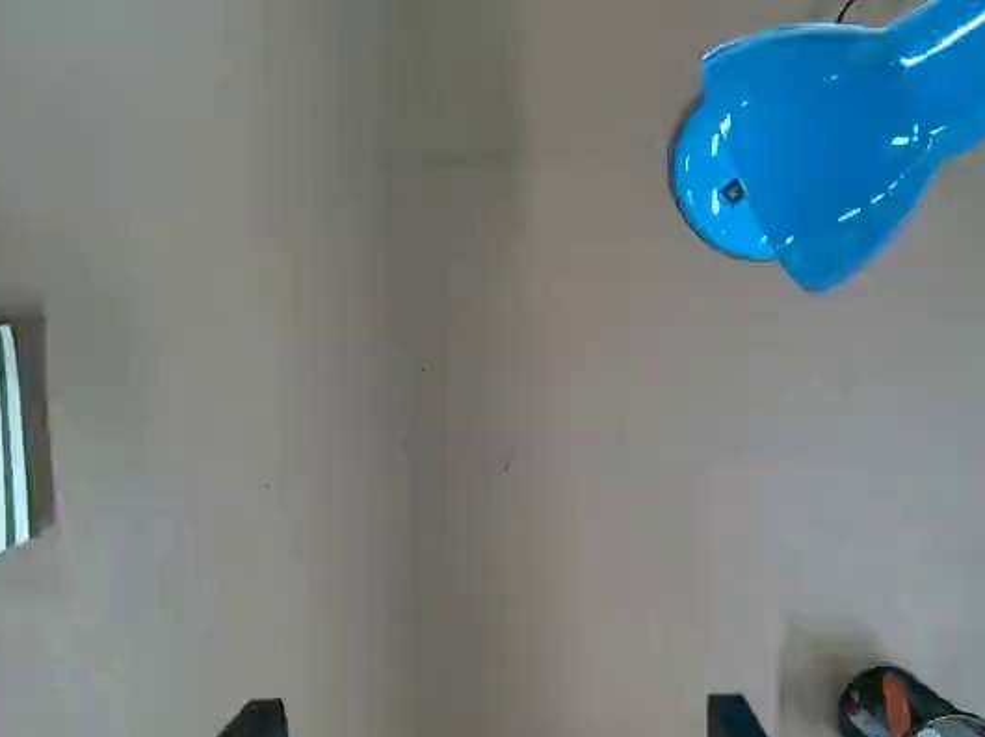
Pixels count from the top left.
- horizontal and vertical fingertip correction for the blue desk lamp at column 839, row 140: right by 4.5 in and up by 6.0 in
- estimated depth of the blue desk lamp at column 839, row 140: 10.1 in
